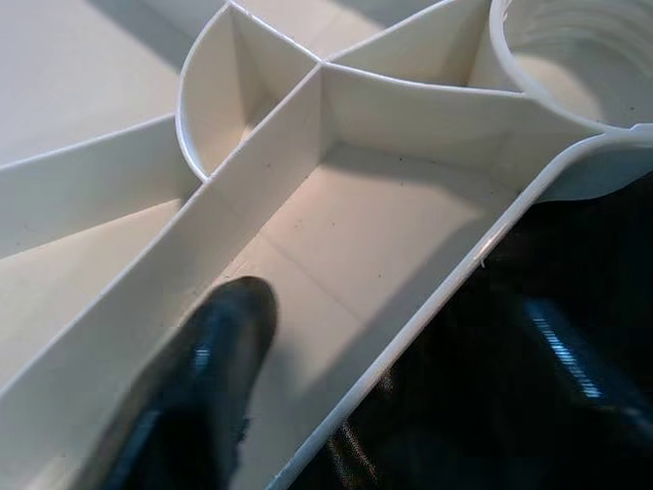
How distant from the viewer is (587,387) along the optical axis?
2.47 inches

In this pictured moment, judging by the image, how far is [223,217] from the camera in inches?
4.46

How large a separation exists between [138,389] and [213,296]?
3.1 centimetres

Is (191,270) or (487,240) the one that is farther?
(191,270)

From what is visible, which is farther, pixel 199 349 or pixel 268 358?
pixel 268 358

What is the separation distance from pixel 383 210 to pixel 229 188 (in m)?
0.05

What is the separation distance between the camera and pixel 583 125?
88mm

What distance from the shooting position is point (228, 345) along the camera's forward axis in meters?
0.07

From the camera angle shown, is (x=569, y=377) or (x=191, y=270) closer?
(x=569, y=377)

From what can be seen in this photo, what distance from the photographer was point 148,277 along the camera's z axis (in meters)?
0.10

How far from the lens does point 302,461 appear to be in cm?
7.3

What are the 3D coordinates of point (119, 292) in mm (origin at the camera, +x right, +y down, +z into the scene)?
(-52, 11, 101)

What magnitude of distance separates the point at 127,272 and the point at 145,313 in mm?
15

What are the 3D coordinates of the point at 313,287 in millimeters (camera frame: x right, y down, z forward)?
(-5, 12, 123)

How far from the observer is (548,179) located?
83 mm

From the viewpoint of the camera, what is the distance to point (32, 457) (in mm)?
105

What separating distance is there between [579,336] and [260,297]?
0.06 m

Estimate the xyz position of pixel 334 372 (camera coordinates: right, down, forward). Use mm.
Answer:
(1, 32, 104)

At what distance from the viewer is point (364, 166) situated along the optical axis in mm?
138

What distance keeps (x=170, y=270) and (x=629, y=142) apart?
10.8 cm

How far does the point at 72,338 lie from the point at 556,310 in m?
0.10
